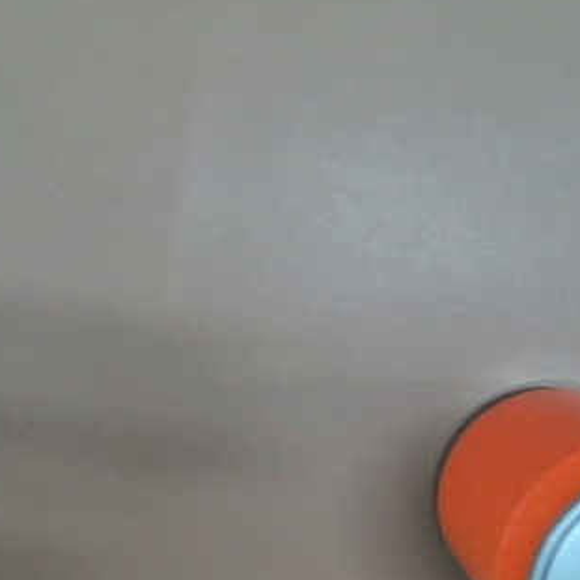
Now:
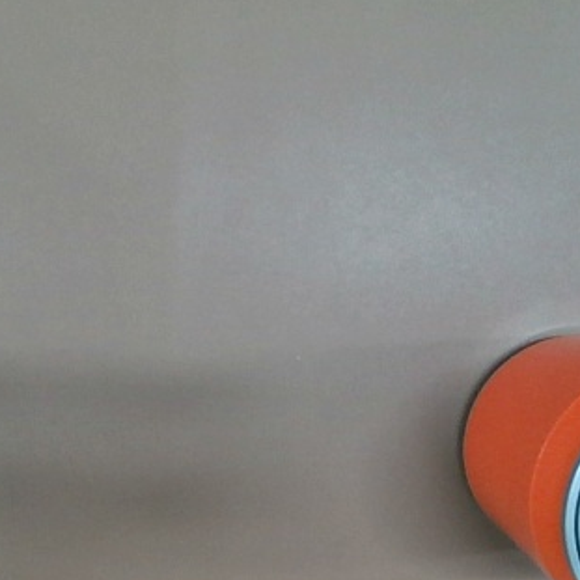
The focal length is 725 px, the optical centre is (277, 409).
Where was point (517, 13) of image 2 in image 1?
[542, 60]
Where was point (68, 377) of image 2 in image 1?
[50, 376]
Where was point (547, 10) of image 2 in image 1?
[572, 60]
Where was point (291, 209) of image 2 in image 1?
[293, 232]
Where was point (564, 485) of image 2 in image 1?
[533, 554]
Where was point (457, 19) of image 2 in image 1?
[481, 59]
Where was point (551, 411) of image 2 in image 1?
[528, 473]
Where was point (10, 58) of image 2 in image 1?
[21, 46]
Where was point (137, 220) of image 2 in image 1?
[135, 226]
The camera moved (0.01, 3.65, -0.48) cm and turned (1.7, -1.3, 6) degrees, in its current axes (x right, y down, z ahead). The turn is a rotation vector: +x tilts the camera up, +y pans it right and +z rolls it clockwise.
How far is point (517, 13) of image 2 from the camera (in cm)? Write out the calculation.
In image 1: (542, 60)
Lens distortion: small
Corrected for the turn = (542, 60) rotated by (-1.7, 1.3, -6) degrees = (520, 57)
Disparity in y = 57 - 13 = 44 px
Pixels from centre = 57 - 409 = -352 px
Depth = (focal length · move down - pixels from centre · move ahead) / disparity = (725 · 3.65 - (-352) · (-0.48)) / 44 = (2646.25 - 168.96) / 44 = 2477.29 / 44 = 56.3 cm
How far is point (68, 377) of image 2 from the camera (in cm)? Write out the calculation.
In image 1: (50, 376)
Lens distortion: small
Corrected for the turn = (50, 376) rotated by (-1.7, 1.3, -6) degrees = (67, 421)
Disparity in y = 421 - 377 = 44 px
Pixels from centre = 421 - 409 = 12 px
Depth = (focal length · move down - pixels from centre · move ahead) / disparity = (725 · 3.65 - 12 · (-0.48)) / 44 = (2646.25 - (-5.76)) / 44 = 2652.01 / 44 = 60.3 cm
